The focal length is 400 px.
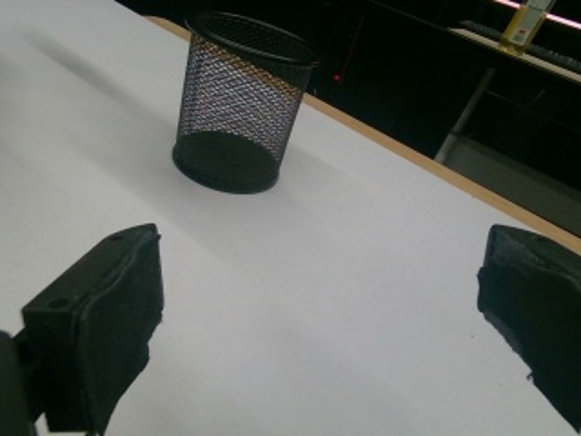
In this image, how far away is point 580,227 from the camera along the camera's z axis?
1514mm

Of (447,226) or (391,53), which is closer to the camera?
(447,226)

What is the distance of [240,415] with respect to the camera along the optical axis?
0.157 meters

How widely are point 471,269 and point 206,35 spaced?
24.5cm

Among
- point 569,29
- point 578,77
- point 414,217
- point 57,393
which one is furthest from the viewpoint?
point 569,29

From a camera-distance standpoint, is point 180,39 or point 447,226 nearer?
point 447,226

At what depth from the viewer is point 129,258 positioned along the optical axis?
0.252 feet

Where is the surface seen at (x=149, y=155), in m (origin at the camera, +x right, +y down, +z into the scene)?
(-0.104, -0.046, 0.289)

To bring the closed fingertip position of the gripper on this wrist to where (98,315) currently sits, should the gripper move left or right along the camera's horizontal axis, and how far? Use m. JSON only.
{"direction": "left", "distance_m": 0.039}

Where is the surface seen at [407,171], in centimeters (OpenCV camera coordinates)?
(12.2, -4.8, 41.3)

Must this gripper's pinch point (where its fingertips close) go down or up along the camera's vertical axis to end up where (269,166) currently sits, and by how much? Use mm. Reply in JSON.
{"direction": "up", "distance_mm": 46}

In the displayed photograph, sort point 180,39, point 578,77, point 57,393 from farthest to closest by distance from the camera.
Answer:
point 578,77
point 180,39
point 57,393

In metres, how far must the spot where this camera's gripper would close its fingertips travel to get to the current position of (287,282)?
0.117

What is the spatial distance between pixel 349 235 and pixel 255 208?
0.070m

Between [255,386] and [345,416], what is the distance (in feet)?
0.137

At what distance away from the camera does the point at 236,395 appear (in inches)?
6.41

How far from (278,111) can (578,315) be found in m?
0.216

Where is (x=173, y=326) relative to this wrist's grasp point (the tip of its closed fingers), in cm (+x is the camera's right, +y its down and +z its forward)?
(-6.1, 4.1, 6.7)

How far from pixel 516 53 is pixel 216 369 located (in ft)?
4.054

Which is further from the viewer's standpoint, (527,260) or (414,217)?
(414,217)

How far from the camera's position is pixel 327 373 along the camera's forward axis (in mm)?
185

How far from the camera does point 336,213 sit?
0.303m

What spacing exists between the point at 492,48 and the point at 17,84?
3.563 ft

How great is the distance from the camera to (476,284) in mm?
284

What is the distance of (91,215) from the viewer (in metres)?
0.220

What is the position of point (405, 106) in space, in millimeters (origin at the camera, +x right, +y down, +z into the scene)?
(495, -479, 1696)

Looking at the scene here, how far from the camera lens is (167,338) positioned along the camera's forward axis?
174 mm
